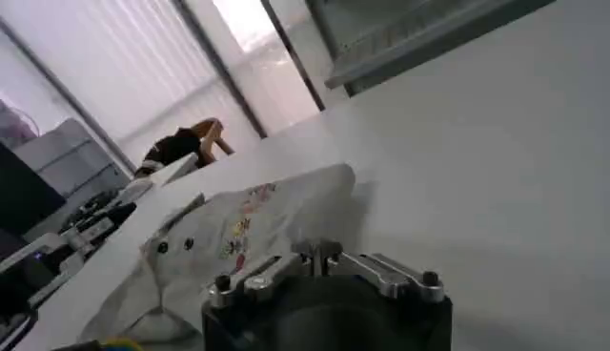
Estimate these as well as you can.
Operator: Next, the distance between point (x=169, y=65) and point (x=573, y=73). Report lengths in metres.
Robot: 2.08 metres
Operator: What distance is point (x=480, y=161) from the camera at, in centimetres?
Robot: 26 centimetres
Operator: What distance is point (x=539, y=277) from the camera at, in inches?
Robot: 6 inches
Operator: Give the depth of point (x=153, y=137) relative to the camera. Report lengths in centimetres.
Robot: 230 centimetres
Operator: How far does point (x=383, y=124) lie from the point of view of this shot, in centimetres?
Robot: 42 centimetres
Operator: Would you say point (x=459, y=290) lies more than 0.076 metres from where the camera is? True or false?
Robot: True
